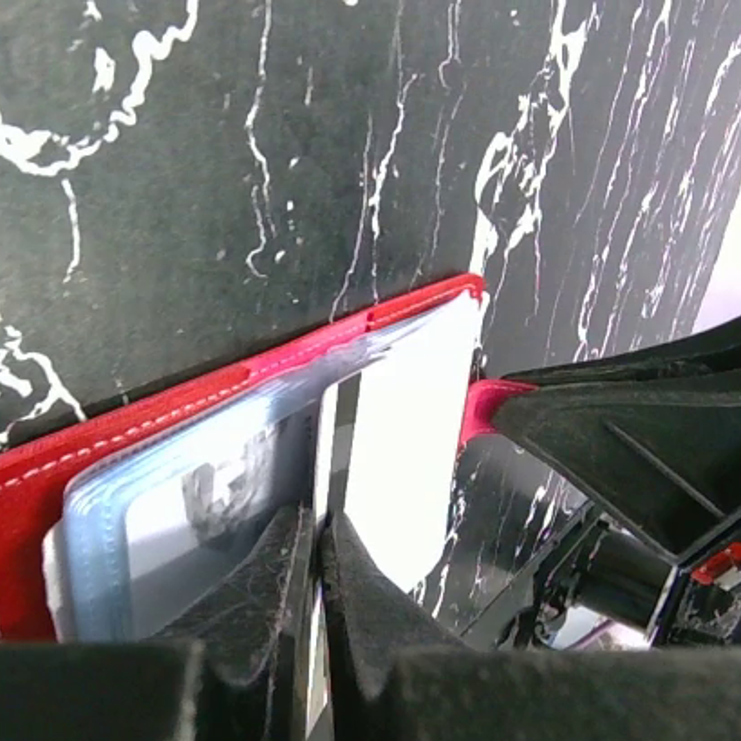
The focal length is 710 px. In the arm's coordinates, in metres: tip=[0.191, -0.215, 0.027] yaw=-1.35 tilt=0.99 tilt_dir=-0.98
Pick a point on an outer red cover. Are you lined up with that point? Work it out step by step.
Outer red cover: pixel (2, 501)
Going straight down, the gripper lands at: (260, 502)
Offset right in the image ≈ -0.056 m
Offset up in the image ≈ 0.036 m
Image right, in the arm's axes = (cos(yaw), sin(yaw)) = (cos(-1.35), sin(-1.35)) = (0.219, -0.976)
Image up, in the arm's axes = (-sin(yaw), cos(yaw)) = (0.976, 0.219)
Move = offset right × image right + offset up × image up = -0.056 × (0.219, -0.976) + 0.036 × (0.976, 0.219) = (0.023, 0.063) m
Target = tip + move = (0.191, -0.215) + (0.023, 0.063) = (0.214, -0.152) m
Length of the move = √(0.023² + 0.063²) = 0.067 m
Lined up (within 0.02 m)? 0.067 ≥ 0.02, so no
